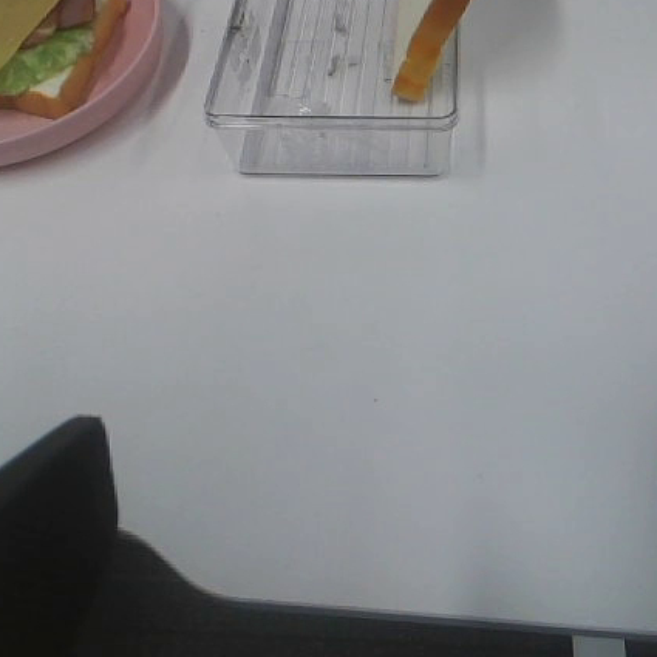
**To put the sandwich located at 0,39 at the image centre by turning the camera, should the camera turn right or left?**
left

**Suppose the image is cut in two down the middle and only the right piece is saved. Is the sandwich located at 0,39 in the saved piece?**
no

